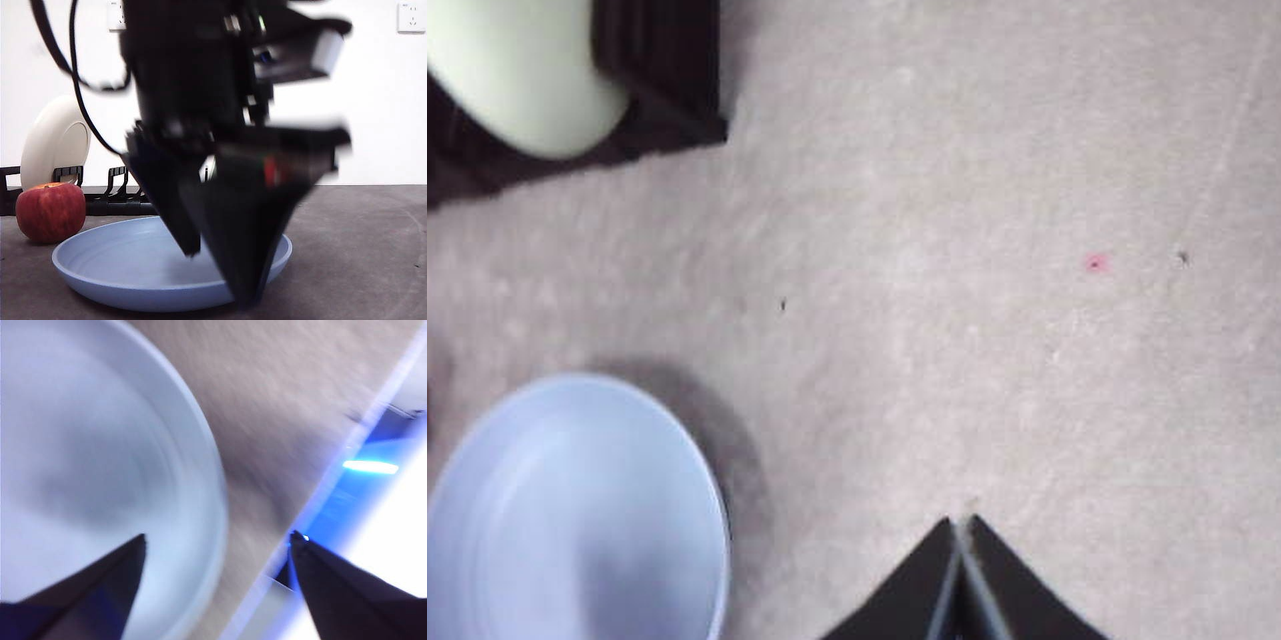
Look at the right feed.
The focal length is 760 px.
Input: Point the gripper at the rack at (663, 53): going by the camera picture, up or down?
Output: Up
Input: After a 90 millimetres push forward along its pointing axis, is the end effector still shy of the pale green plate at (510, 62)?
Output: Yes
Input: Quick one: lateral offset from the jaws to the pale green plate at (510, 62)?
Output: 180 millimetres to the left
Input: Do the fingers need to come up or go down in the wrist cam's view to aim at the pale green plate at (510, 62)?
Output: Up
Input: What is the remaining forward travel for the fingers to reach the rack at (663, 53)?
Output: 304 millimetres
